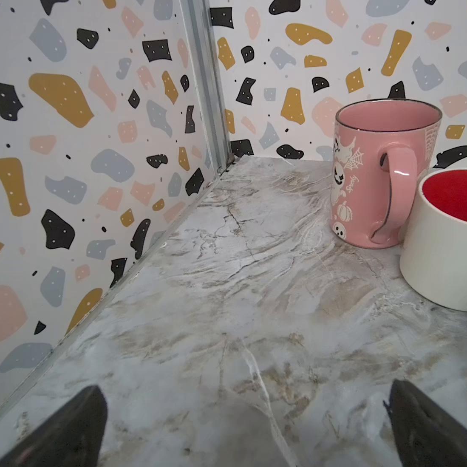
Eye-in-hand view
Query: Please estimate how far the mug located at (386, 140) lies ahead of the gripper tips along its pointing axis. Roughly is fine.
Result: 17 cm
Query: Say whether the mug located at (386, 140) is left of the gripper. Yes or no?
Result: No
